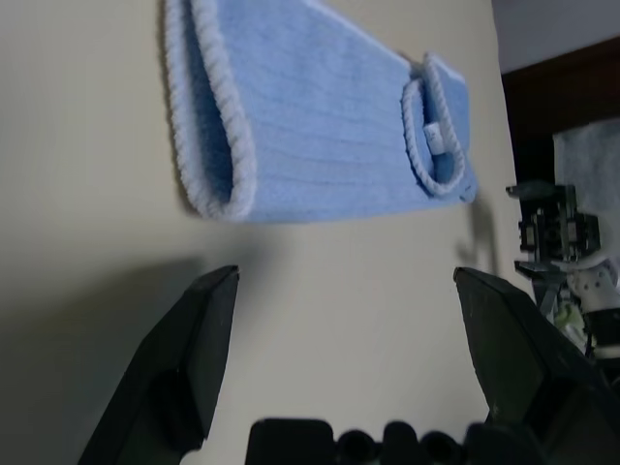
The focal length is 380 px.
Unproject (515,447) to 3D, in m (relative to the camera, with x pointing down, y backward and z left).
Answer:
(0.034, -0.060, -0.032)

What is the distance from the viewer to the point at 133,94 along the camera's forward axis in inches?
5.30

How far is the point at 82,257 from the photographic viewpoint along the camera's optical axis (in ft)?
0.387

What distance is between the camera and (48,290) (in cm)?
11.0

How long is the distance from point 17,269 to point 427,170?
9.28 inches

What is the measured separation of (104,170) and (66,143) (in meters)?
0.013

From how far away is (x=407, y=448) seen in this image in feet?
0.200

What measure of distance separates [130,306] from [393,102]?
7.79 inches

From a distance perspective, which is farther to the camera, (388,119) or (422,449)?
(388,119)

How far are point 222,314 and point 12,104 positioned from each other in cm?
8.3

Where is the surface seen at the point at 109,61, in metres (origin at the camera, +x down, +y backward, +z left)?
(-0.059, -0.129, 0.068)

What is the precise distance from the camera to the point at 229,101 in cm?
13.7

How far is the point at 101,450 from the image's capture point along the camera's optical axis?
0.197ft

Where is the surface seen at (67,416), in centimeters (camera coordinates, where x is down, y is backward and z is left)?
(5.3, -11.2, 7.2)

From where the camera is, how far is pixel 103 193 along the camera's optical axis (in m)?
0.124

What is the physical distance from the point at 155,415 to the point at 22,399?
59 millimetres

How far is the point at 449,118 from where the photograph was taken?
261 millimetres

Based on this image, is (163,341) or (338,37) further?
(338,37)

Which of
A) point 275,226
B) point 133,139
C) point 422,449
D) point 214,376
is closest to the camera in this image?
point 422,449

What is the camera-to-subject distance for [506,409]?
8.7 cm

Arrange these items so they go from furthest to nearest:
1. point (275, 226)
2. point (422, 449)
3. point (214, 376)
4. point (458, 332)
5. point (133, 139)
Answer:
1. point (458, 332)
2. point (275, 226)
3. point (133, 139)
4. point (214, 376)
5. point (422, 449)

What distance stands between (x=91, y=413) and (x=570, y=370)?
5.06 inches

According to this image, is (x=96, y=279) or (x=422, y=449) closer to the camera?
(x=422, y=449)
